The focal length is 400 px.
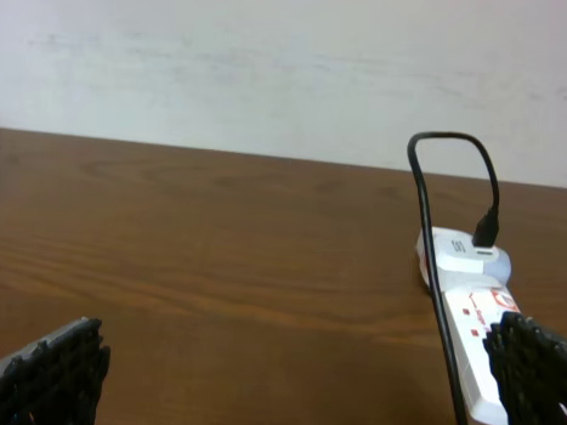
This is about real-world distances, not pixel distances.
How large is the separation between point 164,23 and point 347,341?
0.483 metres

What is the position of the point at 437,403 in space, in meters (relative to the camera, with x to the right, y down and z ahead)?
(0.104, 0.129, 0.263)

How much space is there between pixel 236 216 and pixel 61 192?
224 mm

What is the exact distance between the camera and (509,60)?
515 millimetres

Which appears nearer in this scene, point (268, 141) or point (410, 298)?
point (410, 298)

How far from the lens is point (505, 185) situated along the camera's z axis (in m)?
0.574

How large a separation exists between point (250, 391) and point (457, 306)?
17.6 centimetres

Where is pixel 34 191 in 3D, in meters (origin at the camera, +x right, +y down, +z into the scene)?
(-0.306, -0.026, 0.484)

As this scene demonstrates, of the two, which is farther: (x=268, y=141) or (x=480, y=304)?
(x=268, y=141)

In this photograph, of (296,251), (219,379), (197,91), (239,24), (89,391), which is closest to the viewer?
(89,391)

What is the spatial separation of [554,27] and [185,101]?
507 millimetres

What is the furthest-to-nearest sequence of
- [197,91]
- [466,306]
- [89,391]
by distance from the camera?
1. [197,91]
2. [466,306]
3. [89,391]

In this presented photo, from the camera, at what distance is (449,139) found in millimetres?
575

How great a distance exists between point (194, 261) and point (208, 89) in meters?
0.305

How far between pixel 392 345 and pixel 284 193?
258 mm

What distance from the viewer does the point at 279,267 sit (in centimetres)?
37.9

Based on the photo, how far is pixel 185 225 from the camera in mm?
435

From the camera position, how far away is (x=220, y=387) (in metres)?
0.265

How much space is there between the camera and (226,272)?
0.370 m

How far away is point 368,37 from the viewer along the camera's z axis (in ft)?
1.711

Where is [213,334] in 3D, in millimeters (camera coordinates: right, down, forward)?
(-54, 94, 305)

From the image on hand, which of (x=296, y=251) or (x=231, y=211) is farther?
(x=231, y=211)

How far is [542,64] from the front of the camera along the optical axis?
512 millimetres
